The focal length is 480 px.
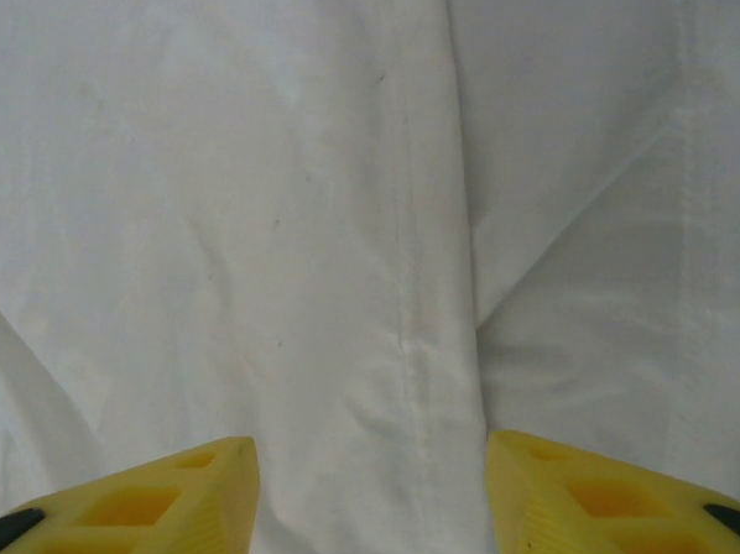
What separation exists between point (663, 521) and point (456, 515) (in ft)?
0.367

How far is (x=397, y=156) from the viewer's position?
0.152 metres

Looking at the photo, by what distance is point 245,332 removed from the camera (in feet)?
0.617

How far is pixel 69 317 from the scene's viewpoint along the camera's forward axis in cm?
23.3

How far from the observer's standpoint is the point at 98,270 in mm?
221

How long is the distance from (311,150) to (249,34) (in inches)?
1.94

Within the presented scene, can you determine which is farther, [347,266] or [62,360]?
[62,360]

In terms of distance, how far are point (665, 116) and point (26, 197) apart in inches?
10.85

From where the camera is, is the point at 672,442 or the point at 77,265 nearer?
the point at 672,442

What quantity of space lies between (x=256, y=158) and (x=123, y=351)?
11.5 centimetres

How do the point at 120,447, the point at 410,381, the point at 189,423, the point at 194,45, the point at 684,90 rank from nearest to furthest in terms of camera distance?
the point at 684,90 → the point at 410,381 → the point at 194,45 → the point at 189,423 → the point at 120,447

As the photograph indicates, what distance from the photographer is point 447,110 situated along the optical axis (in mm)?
144

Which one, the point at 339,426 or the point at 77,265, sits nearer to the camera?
the point at 339,426

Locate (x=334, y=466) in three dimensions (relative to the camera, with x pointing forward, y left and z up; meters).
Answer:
(0.180, 0.013, -0.071)

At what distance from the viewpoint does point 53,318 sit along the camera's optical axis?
239 millimetres

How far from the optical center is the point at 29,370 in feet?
0.851

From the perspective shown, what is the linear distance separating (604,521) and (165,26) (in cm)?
21.2

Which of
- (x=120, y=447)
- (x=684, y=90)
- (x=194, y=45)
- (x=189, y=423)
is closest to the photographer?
(x=684, y=90)

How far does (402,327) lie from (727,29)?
11.5 centimetres

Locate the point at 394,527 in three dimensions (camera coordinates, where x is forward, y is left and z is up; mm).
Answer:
(172, -9, -89)

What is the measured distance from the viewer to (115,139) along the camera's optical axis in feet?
0.680

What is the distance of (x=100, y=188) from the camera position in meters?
0.215

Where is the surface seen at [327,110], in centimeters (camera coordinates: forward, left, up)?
(16.1, 1.4, 5.6)
